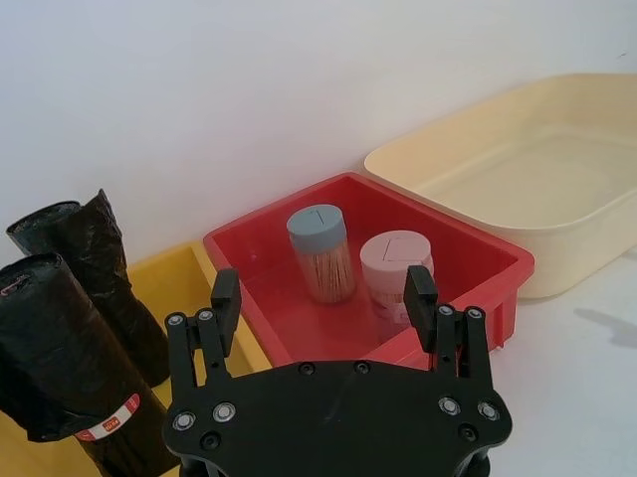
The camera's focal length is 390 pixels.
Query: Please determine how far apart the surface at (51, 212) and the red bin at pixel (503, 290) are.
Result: 31.1 centimetres
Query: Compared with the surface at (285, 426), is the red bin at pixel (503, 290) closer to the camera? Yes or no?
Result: no
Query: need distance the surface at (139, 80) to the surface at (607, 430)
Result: 44.4 centimetres
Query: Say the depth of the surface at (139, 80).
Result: 34.9 centimetres
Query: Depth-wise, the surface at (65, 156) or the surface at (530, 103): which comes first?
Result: the surface at (65, 156)
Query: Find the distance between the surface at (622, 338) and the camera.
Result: 29.3 centimetres
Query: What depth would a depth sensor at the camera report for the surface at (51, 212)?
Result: 26.7 centimetres
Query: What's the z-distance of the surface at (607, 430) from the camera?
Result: 24.4 centimetres
